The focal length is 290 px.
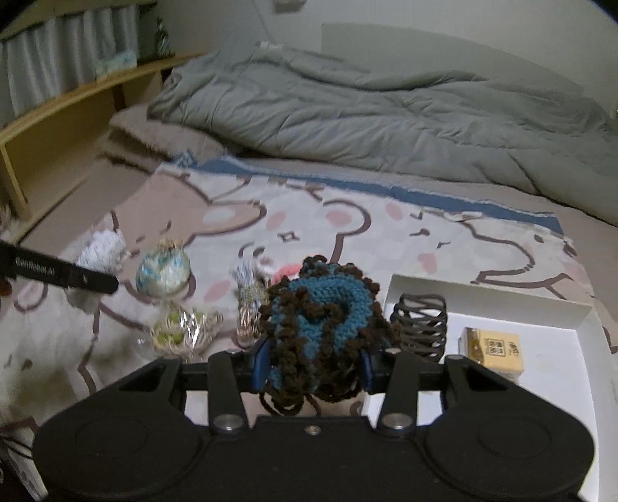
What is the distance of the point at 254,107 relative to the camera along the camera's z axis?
668 millimetres

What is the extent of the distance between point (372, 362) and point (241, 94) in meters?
0.807

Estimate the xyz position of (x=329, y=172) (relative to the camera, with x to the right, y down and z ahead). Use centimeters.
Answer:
(3.2, -22.8, 66.3)

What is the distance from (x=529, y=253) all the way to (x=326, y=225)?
1.221ft

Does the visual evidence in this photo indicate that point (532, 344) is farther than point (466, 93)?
No

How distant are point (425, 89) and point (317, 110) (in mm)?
431

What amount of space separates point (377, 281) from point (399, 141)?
1.440 ft

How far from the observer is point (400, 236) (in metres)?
0.455

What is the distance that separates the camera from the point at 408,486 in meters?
0.037

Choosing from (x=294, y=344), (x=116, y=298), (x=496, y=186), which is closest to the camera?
(x=294, y=344)

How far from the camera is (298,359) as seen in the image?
115mm

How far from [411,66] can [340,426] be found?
120.8 centimetres

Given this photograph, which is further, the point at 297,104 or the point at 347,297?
the point at 297,104

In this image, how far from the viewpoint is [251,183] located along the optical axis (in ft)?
1.890

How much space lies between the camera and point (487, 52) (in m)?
0.736

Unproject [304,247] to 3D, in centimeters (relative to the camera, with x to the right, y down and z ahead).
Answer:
(-1.7, -3.2, 44.0)

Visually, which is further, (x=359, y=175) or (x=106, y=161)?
(x=106, y=161)

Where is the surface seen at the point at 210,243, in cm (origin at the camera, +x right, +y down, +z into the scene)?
(-17.5, -4.2, 45.7)

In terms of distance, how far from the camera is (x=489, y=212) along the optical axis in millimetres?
505

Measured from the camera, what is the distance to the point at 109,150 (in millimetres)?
719

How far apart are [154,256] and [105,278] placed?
9.48 inches

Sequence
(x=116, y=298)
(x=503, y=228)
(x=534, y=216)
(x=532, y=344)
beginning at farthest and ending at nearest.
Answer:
(x=534, y=216), (x=503, y=228), (x=116, y=298), (x=532, y=344)

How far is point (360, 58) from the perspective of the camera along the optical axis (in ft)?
3.036
